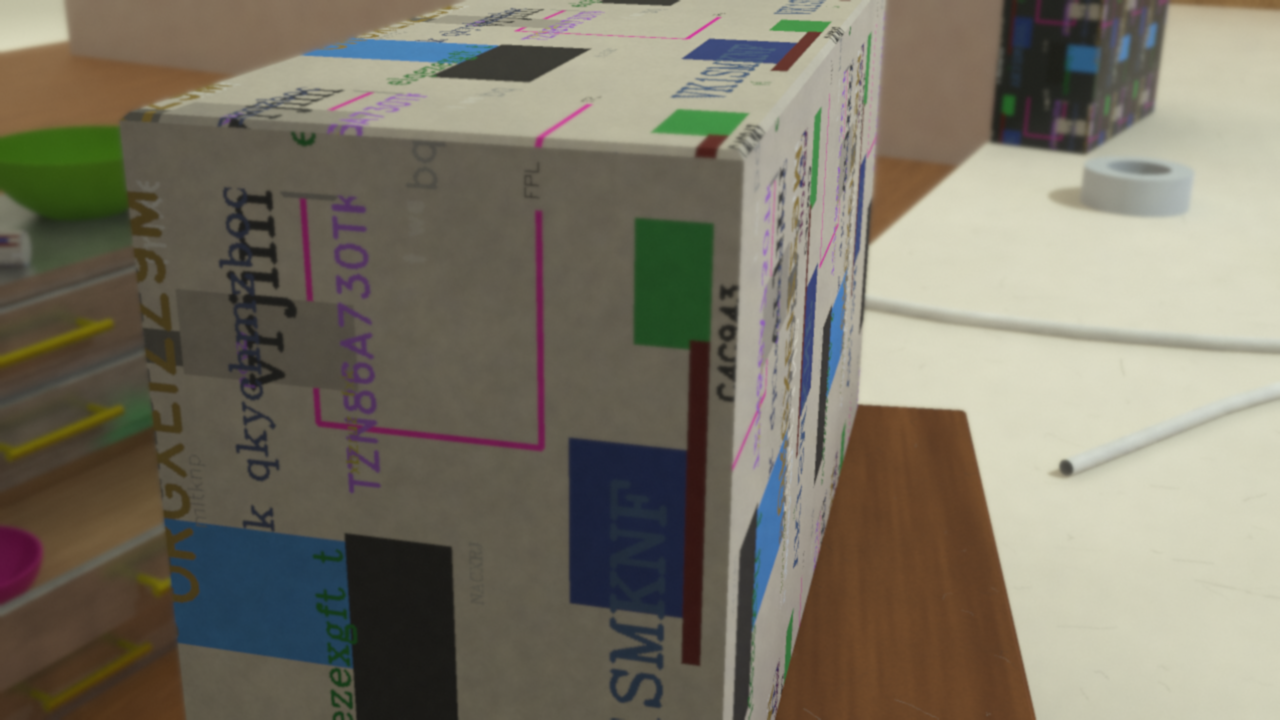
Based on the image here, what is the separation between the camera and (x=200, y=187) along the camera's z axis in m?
0.15

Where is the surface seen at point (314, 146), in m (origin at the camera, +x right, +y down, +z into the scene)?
(-0.033, -0.022, 0.148)

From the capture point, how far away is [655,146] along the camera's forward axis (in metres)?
0.14

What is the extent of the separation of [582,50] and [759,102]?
42 mm

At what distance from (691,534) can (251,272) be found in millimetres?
54

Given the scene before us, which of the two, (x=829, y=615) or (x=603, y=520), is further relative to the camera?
(x=829, y=615)

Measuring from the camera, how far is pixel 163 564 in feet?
4.23

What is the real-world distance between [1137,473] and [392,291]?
13.51 inches

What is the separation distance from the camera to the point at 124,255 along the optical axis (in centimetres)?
142.1

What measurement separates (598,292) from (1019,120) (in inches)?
30.68

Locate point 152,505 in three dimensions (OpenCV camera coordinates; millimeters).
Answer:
(-490, 146, 1471)

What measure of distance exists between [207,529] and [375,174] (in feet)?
0.16

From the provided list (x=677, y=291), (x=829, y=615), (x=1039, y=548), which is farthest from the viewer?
(x=1039, y=548)

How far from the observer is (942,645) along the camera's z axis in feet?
0.77

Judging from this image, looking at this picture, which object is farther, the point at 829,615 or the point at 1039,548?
the point at 1039,548

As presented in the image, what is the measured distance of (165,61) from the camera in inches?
202.57

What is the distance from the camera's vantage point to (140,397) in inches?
57.36

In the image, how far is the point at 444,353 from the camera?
0.15 m

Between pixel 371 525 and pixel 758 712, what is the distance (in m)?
0.06

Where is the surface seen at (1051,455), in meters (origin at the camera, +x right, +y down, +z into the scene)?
(0.128, 0.030, 0.454)

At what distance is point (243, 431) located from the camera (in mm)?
161

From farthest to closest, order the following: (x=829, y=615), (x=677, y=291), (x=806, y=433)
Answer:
1. (x=829, y=615)
2. (x=806, y=433)
3. (x=677, y=291)
